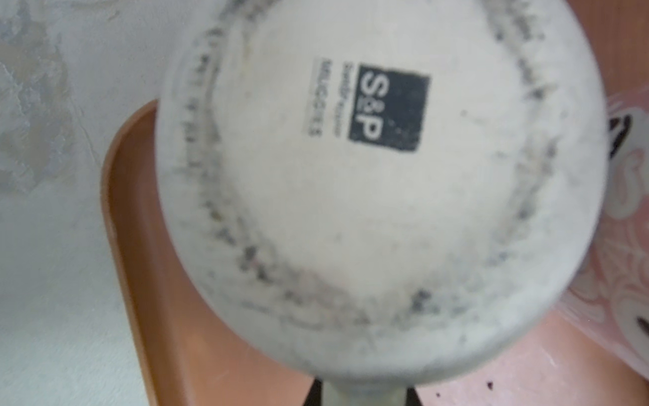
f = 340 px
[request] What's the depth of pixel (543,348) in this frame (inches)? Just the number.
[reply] 5.0
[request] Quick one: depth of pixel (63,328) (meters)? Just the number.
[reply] 0.166
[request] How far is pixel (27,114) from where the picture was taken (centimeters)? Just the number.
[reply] 16.5
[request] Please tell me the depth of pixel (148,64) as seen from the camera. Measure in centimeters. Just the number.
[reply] 15.3
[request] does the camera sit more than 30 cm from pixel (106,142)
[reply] no
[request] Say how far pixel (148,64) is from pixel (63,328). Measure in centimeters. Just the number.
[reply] 11.4
